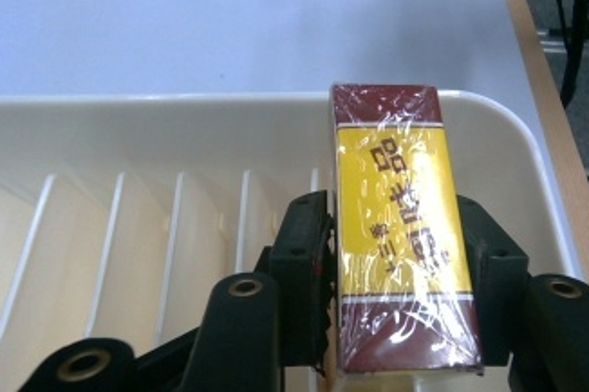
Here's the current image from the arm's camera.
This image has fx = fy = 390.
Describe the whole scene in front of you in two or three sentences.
My black gripper fingers are on either side of a shiny, plastic-wrapped box with dark lettering on its front. Behind and below it is a cream-coloured tray with a row of thin upright dividers. The tray rests on a pale surface with a brown edge on the right.
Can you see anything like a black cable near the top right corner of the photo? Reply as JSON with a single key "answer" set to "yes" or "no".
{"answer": "yes"}
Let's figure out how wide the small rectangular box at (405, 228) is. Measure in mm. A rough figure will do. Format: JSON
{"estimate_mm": 20}
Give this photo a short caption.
Gripper holding a yellow and maroon box
